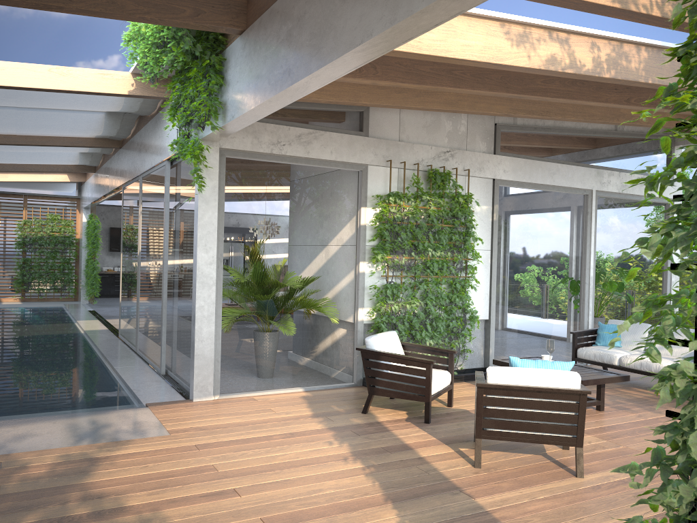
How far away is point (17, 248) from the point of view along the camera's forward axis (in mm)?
17271

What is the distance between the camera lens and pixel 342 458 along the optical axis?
182 inches

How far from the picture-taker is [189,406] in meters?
6.07

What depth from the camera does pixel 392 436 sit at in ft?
17.2

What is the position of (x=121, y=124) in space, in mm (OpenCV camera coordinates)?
(-3634, -2196, 9663)

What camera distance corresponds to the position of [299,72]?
4.01 meters

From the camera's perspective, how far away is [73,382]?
740cm

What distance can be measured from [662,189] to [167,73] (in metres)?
5.24

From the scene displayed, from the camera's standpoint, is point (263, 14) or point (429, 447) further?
point (429, 447)

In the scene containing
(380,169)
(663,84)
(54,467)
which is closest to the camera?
(54,467)

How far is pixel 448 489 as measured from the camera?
4.07 metres

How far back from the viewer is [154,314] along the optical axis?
816cm

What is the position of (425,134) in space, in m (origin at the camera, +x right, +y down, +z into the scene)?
(0.97, -1.61, 7.63)

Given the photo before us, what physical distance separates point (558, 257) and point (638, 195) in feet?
6.53

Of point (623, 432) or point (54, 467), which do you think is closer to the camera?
point (54, 467)

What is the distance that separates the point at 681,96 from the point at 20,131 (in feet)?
33.2

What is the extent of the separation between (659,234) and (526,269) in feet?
22.9

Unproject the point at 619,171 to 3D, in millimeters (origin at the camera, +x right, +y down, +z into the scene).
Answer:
(4211, -1404, 9395)

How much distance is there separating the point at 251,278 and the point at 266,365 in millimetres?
979

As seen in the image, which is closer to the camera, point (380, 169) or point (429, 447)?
point (429, 447)

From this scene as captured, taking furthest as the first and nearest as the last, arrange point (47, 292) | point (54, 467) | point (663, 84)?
point (47, 292) → point (663, 84) → point (54, 467)

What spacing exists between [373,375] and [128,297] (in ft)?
18.6

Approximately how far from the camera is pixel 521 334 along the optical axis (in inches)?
336
